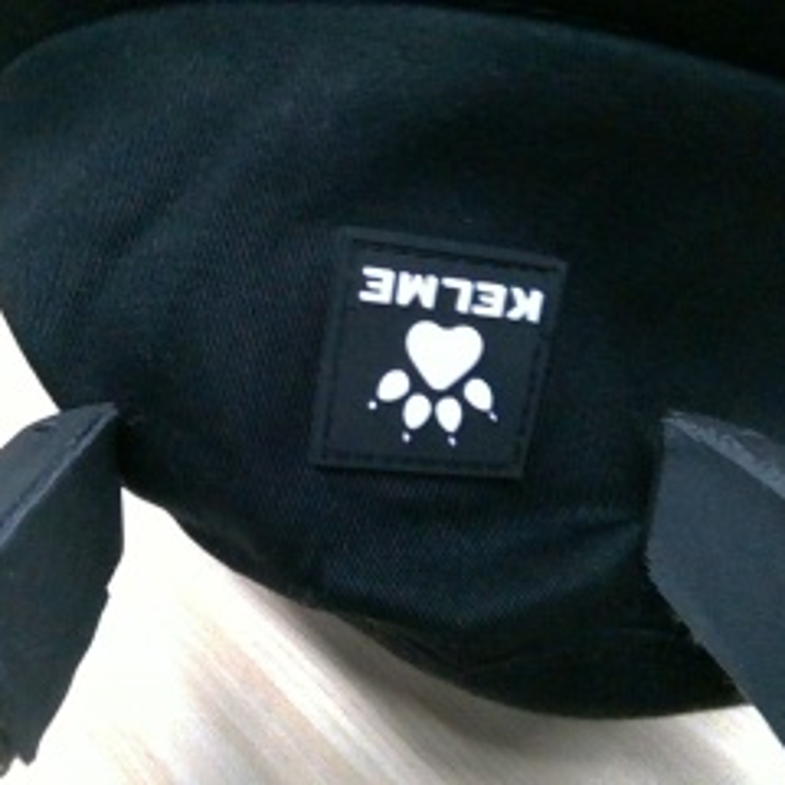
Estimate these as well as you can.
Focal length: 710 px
From the image, the width of the square label seen at x=439, y=348 is estimated at 1.0 in.
The scene depth at the crown seen at x=538, y=214 is 3.2 in.
The estimated distance from the crown seen at x=538, y=214 to the square label seen at x=439, y=348 is 0.7 in.
